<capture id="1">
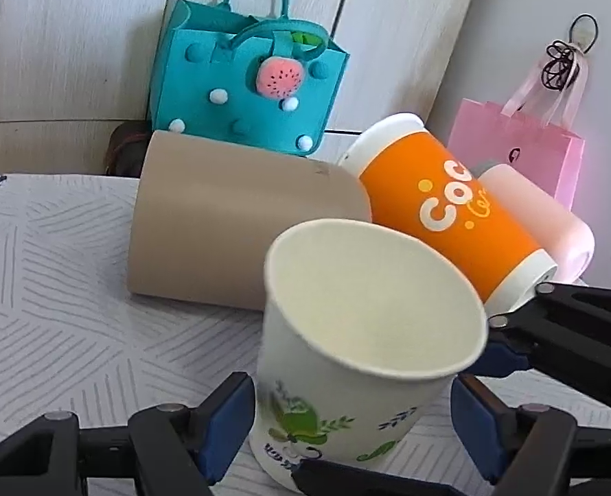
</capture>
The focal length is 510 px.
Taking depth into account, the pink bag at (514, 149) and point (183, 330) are 87.8 centimetres apart.
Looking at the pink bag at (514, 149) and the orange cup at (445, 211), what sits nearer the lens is the orange cup.
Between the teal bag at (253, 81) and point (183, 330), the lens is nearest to point (183, 330).
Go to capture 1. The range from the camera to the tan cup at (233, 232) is 20.7 centimetres.
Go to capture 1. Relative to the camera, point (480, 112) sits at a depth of 98.3 centimetres.
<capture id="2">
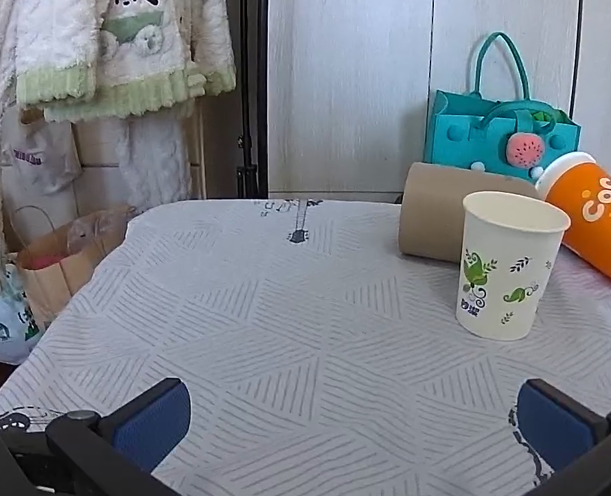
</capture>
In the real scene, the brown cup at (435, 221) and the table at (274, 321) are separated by 14.4 centimetres, point to point.
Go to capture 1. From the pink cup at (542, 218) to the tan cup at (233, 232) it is 24.5 centimetres.
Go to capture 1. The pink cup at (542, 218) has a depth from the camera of 34.5 centimetres.
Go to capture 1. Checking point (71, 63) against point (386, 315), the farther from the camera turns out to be point (71, 63).
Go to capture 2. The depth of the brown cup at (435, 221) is 37.6 centimetres.
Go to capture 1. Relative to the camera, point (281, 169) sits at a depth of 22.2 centimetres.
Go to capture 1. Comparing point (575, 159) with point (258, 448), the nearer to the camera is point (258, 448).
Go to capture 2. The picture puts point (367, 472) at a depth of 20.9 centimetres.
